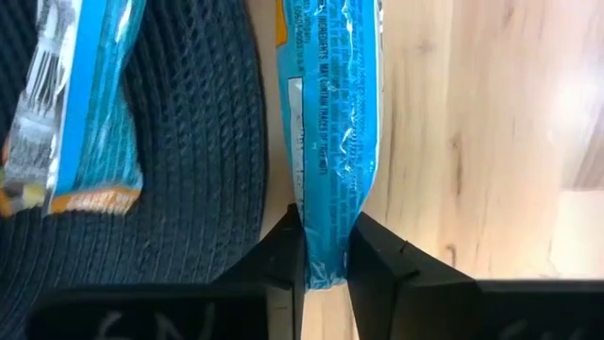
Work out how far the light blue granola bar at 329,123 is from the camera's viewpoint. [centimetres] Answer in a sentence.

The light blue granola bar at 329,123 has a depth from the camera of 7.8 cm.

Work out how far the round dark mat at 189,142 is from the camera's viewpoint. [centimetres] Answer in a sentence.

The round dark mat at 189,142 has a depth from the camera of 10.4 cm.

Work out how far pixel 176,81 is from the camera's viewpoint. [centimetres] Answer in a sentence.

Pixel 176,81 has a depth from the camera of 10.1 cm.

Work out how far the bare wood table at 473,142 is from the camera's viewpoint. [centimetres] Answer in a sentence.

The bare wood table at 473,142 has a depth from the camera of 10.8 cm.

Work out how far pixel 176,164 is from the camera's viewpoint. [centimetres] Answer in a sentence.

Pixel 176,164 has a depth from the camera of 10.6 cm.

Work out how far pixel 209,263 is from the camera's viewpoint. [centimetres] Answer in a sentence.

Pixel 209,263 has a depth from the camera of 11.4 cm.

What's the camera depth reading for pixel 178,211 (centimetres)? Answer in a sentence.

Pixel 178,211 is at a depth of 10.9 cm.

